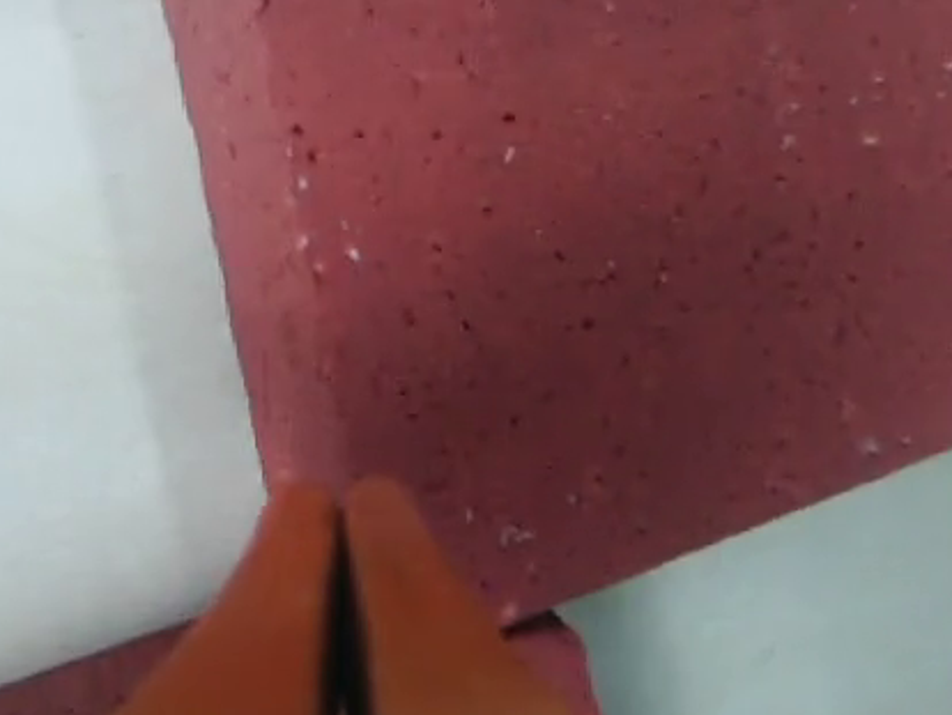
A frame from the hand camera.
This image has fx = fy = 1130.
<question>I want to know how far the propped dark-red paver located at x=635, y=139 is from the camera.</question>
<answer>17.7 cm.</answer>
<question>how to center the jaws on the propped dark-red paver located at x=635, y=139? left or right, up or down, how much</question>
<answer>4.6 cm to the right; 2.9 cm up.</answer>
